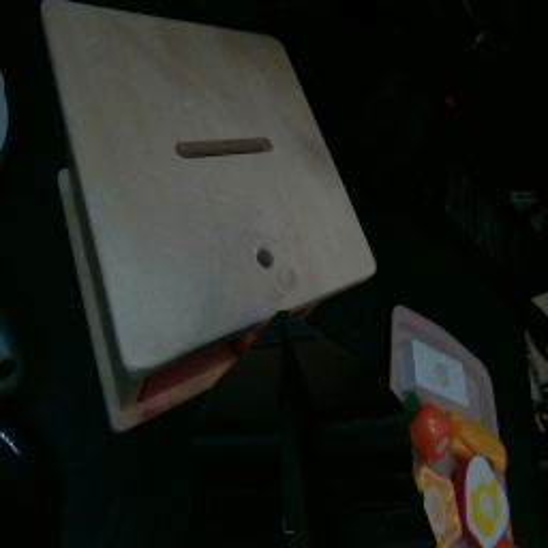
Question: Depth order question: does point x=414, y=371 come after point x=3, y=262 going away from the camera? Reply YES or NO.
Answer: YES

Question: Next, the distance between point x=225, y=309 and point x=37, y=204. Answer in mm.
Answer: Approximately 172 mm

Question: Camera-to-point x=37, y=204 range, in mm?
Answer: Approximately 229 mm

